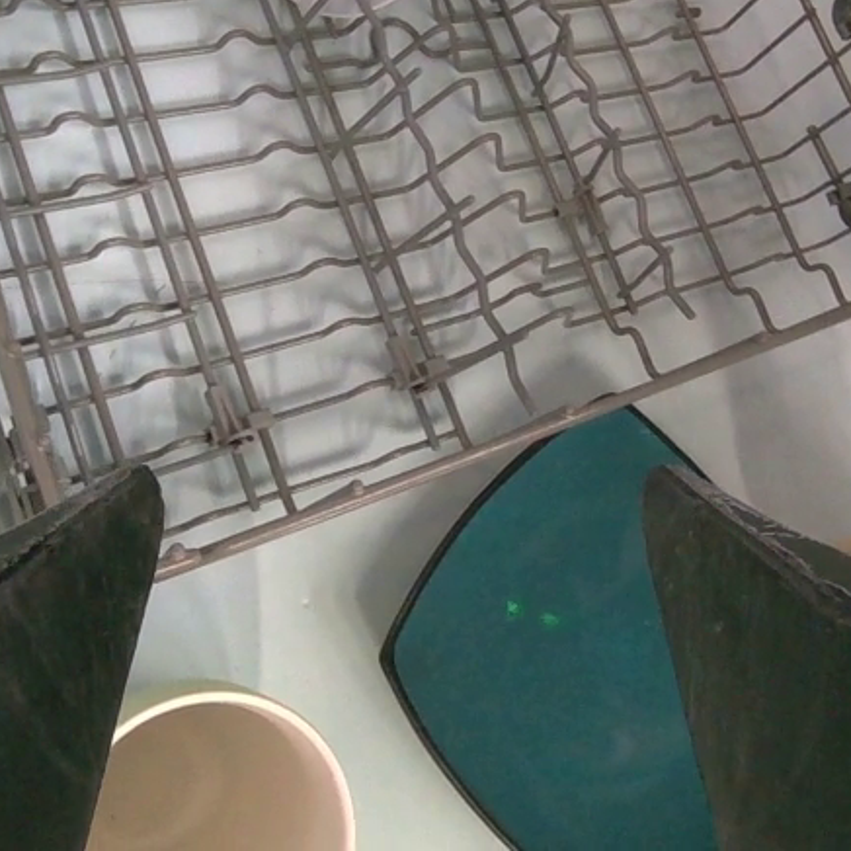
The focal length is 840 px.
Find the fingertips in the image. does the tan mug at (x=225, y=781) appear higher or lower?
Lower
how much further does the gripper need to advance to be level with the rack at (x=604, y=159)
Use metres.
0.296 m
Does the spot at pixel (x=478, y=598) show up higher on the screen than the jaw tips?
No
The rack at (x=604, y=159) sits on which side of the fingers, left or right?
Right
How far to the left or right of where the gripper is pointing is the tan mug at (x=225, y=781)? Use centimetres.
Left 6.3 cm
